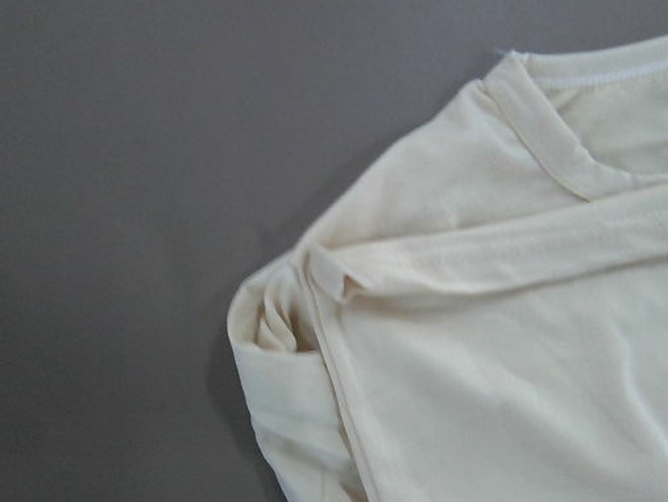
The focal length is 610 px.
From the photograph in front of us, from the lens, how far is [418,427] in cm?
24.8

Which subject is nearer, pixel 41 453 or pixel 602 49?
pixel 41 453

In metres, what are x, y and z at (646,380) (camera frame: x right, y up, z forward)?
(0.130, -0.054, 0.257)

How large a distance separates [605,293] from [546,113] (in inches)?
3.13

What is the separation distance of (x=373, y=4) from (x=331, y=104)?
4.9 cm

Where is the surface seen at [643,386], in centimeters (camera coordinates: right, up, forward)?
(12.9, -5.7, 25.7)

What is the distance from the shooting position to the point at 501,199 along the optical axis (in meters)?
0.262

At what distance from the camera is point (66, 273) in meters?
0.244

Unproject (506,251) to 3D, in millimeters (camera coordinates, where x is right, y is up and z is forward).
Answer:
(72, 0, 260)

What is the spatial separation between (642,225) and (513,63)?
0.088 m

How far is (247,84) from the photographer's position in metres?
0.262

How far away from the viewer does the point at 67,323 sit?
242 mm

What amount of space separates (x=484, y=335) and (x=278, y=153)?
11.5cm

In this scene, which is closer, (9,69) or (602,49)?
(9,69)

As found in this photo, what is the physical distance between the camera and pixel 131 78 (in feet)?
0.842

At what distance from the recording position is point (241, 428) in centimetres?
24.3

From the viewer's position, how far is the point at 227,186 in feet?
0.838

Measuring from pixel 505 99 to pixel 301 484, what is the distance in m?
0.180

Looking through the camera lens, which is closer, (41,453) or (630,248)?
(41,453)

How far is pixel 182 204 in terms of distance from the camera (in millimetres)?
253

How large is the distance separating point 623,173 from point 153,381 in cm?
21.6
